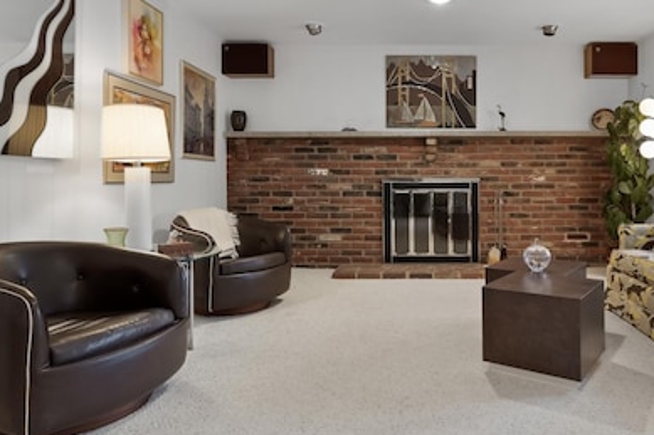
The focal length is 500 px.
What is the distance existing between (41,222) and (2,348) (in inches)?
44.7

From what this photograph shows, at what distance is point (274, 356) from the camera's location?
2.96 metres

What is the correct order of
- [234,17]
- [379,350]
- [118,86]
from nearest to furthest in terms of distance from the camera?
1. [379,350]
2. [118,86]
3. [234,17]

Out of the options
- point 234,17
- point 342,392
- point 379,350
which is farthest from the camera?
point 234,17

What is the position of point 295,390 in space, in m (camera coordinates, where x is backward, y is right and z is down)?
(-2.49, -0.13, 0.81)

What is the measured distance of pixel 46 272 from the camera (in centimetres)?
258

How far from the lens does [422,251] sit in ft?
18.0

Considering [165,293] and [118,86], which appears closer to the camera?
[165,293]

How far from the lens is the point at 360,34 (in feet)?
16.4

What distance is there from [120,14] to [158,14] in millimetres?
538

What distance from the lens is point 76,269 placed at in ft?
8.69

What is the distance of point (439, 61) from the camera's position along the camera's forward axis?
5.29 m

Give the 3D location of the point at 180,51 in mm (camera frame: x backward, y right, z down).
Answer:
(-4485, -1228, -1448)

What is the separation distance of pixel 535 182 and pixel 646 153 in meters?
1.28

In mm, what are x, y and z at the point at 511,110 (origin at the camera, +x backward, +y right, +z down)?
(-5220, 2045, -1189)

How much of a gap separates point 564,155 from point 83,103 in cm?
449

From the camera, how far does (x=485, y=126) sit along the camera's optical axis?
5.29 meters

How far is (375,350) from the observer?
2.97m

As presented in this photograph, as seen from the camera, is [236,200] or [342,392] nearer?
[342,392]

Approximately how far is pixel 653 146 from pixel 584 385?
2838mm

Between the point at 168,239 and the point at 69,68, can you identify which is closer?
the point at 69,68

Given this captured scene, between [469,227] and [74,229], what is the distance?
146 inches

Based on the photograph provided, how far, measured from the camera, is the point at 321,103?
5549 millimetres
